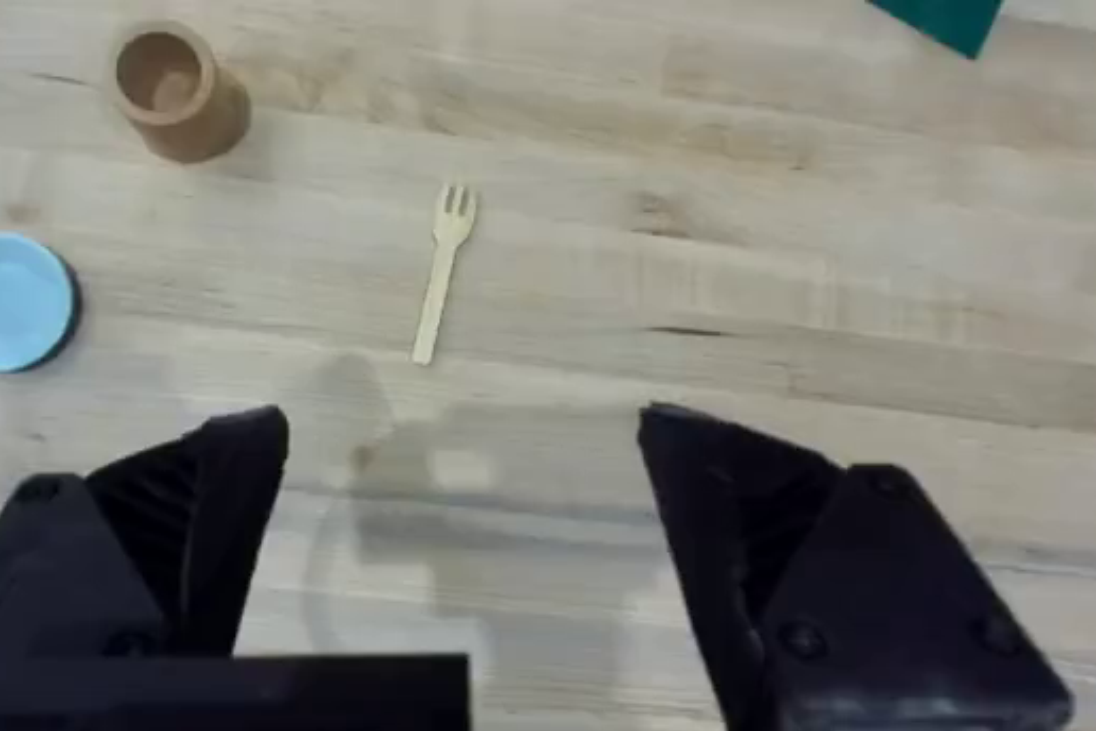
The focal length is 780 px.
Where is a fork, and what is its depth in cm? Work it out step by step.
Position in the image: (442, 275)
Edge pixels: (425, 363), (461, 184)
Size in pixels = √((461 - 425)² + (363 - 184)²) = 183 px
Real size ≈ 11.2 cm
Distance = focal length · real size / size in pixels = 780 · 11.2 / 183 = 47.7 cm
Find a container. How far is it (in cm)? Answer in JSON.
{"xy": [175, 90], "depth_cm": 44.4}
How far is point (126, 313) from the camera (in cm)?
45.2
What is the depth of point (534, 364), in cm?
47.1
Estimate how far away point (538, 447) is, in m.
0.467
